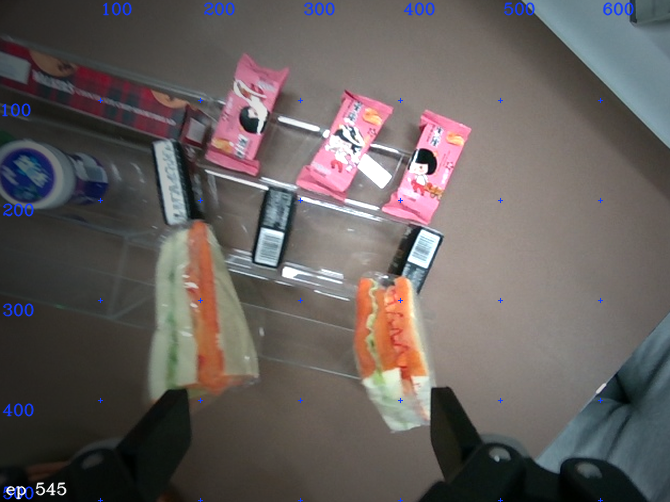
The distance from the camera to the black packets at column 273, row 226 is 37.2cm.
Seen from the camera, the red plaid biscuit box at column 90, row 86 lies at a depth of 38.0cm.
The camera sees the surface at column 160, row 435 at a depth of 11.7cm.
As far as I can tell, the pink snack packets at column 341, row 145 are 44.3cm from the camera.
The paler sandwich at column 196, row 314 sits 30.2cm from the camera.
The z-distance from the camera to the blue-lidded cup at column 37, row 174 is 33.0cm.
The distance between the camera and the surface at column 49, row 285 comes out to 50.4cm.
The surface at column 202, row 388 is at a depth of 28.0cm.
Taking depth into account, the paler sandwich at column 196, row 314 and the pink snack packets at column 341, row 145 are 24.0cm apart.
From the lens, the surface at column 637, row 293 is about 54.9cm away.
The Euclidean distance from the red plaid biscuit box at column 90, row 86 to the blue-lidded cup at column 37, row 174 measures 10.4cm.
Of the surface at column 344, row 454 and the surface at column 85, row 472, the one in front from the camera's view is the surface at column 85, row 472.
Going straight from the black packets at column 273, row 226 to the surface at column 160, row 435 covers 26.6cm.
